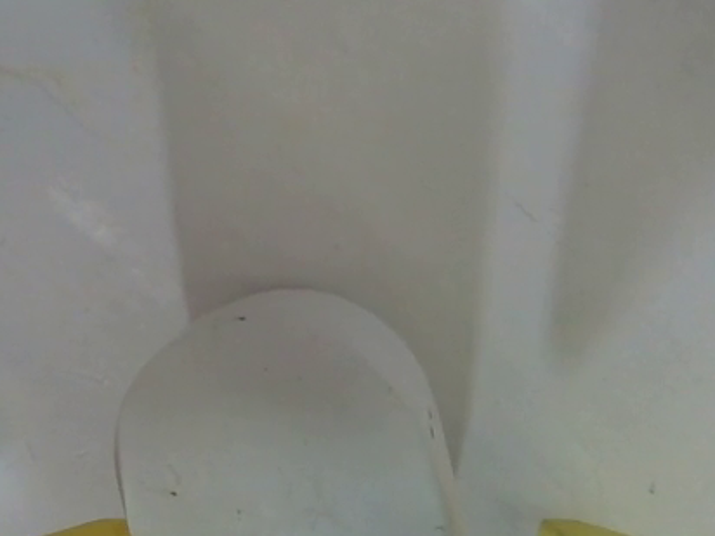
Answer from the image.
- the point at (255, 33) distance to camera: 9.3 cm.
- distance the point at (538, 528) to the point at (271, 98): 6.9 cm.
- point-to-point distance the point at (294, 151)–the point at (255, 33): 1.6 cm.
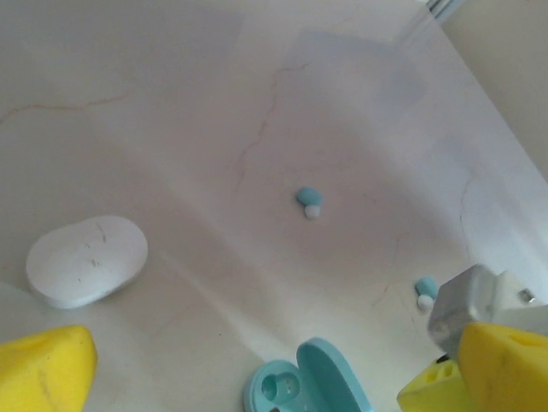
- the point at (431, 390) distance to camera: 22.1 cm.
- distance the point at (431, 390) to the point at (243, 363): 11.6 cm.
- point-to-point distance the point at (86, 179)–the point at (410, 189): 31.5 cm.
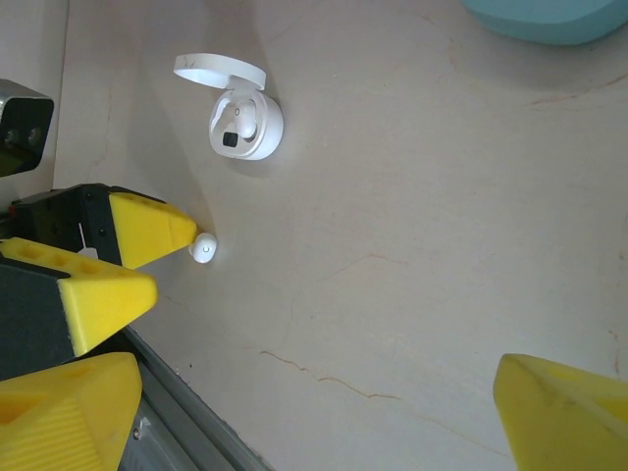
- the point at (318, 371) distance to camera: 20.5 cm.
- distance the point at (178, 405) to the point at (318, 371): 16.5 cm.
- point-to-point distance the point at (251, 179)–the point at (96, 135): 30.2 cm.
